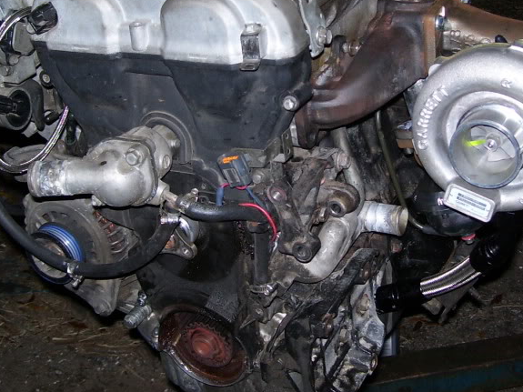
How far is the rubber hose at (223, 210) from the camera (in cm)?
92.3
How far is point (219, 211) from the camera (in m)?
0.909
